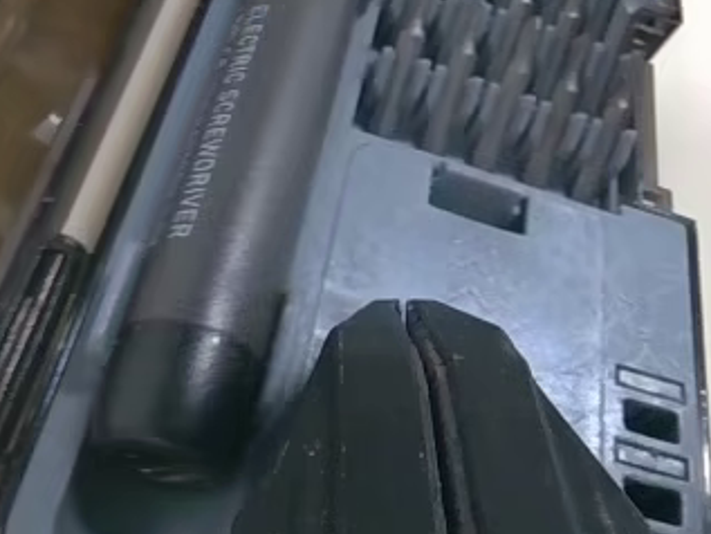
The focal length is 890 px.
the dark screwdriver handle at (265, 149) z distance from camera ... 11.5 cm
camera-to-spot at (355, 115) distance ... 13.0 cm
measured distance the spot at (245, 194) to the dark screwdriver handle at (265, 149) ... 0.8 cm
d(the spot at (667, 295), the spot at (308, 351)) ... 5.6 cm
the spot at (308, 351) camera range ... 10.4 cm
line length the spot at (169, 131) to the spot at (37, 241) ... 2.4 cm
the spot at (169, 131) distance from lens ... 12.1 cm
